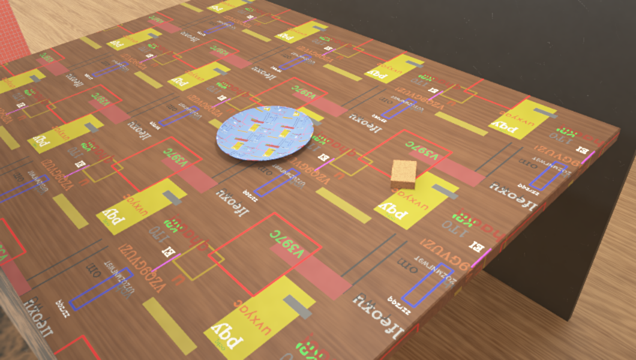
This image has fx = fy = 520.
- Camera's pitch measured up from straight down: 51 deg
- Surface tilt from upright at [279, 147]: 90 deg
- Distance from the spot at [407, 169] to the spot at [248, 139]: 32 cm
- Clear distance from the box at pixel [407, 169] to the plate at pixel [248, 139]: 17 cm
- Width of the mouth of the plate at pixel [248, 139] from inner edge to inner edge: 18 cm
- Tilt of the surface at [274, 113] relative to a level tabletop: 22 deg
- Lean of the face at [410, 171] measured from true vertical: 90 deg
